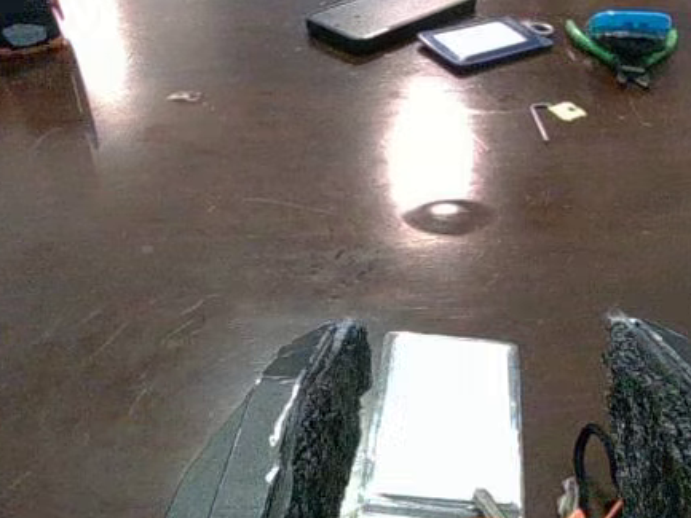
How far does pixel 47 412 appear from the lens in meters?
0.28

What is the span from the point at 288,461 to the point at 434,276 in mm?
268

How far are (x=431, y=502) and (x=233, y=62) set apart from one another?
0.42 meters

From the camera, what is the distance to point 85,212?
0.40 metres

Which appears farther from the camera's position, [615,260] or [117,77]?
[117,77]

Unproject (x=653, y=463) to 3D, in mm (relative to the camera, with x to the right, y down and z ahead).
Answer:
(41, 27, 83)

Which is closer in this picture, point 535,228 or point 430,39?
point 535,228

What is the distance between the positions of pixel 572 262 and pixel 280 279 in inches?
6.10

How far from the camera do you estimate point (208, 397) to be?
287 mm

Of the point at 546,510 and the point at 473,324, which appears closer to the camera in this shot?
the point at 546,510

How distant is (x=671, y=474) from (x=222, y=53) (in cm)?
54.7

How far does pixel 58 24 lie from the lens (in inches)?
22.37

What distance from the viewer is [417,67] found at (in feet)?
1.77

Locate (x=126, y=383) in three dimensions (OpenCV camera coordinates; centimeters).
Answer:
(-9.4, 5.4, 29.5)

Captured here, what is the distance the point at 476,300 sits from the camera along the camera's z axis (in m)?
0.32

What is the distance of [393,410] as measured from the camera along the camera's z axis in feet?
0.90

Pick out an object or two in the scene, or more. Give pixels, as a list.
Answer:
- clear card sleeve [442,437]

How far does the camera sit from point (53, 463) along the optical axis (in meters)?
0.27
